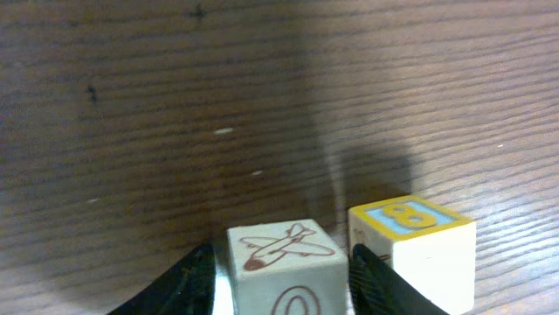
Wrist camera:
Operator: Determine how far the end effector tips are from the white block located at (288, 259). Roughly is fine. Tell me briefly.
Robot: The distance separating the white block located at (288, 259) from the fingertips is 2 cm.
